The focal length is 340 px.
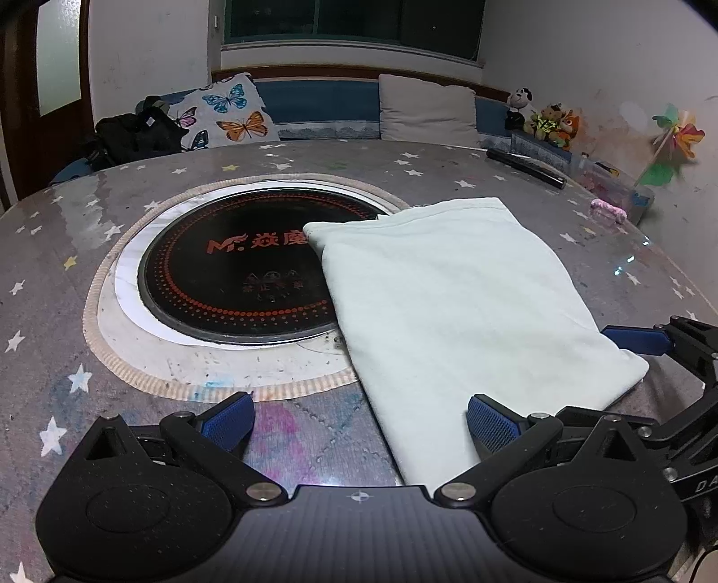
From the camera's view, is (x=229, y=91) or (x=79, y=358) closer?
(x=79, y=358)

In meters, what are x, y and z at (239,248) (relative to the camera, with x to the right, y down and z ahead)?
(-0.103, -0.055, 0.264)

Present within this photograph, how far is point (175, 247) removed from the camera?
26.0 cm

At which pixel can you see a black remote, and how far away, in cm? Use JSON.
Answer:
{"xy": [525, 168], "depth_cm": 51.9}

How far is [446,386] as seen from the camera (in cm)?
16.1

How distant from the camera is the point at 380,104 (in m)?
1.583

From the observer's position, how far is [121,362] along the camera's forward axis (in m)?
0.162

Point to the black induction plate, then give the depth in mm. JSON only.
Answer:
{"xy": [234, 269], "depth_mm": 242}

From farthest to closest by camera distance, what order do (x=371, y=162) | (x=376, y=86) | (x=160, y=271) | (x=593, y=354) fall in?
(x=376, y=86)
(x=371, y=162)
(x=160, y=271)
(x=593, y=354)

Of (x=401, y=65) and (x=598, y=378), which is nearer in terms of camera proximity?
(x=598, y=378)

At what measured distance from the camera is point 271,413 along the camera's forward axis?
0.154 meters

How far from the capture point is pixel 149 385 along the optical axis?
155mm

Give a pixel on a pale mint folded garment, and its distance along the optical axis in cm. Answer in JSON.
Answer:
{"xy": [453, 305], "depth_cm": 20.0}

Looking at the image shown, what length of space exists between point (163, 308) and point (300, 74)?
207.8 centimetres

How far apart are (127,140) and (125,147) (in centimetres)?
6.4

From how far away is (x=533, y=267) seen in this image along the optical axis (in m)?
0.218

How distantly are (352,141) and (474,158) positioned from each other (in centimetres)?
22.0

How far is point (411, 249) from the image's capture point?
231mm

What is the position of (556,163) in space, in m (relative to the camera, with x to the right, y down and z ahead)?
(1.077, -0.829, 1.473)

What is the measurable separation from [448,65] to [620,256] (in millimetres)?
2641
